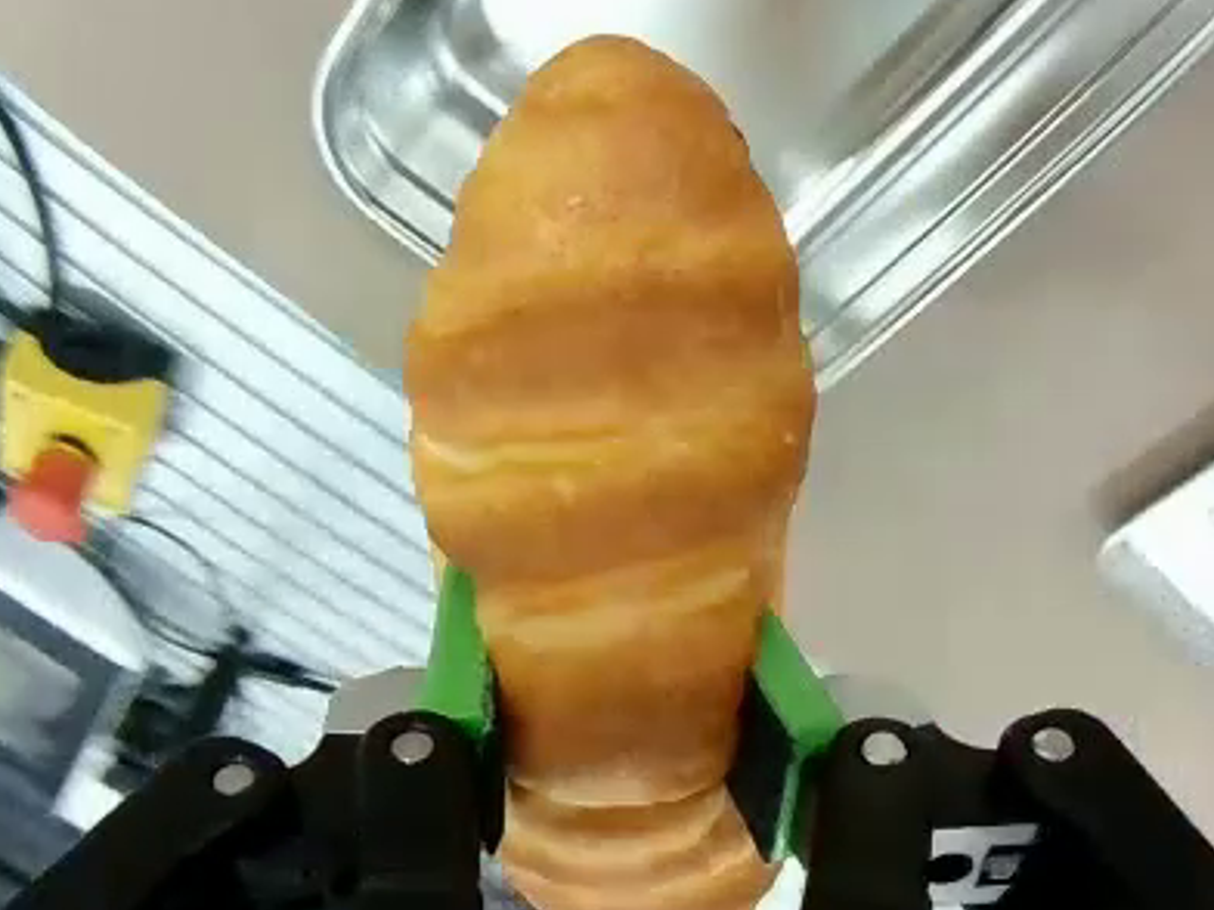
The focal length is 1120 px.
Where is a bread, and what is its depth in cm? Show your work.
Location: (611, 376)
Endpoints: (422, 499), (791, 499)
Apparent size = 791 − 422 = 369 px
Real size ≈ 4.1 cm
Depth = focal length × real size / apparent size = 1120 × 4.1 / 369 = 12.4 cm
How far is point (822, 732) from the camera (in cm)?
10.8
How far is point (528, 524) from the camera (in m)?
0.12
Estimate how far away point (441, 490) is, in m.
0.12
